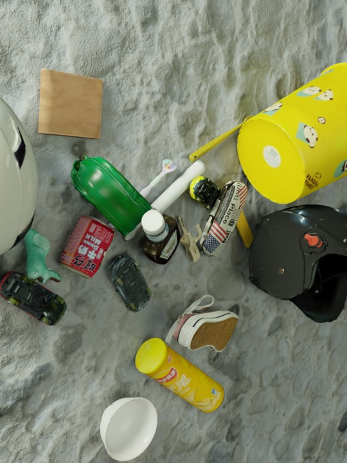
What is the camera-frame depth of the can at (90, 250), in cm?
98.4
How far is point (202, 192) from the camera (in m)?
1.130
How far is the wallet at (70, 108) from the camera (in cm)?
95.4
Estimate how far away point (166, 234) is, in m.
0.999
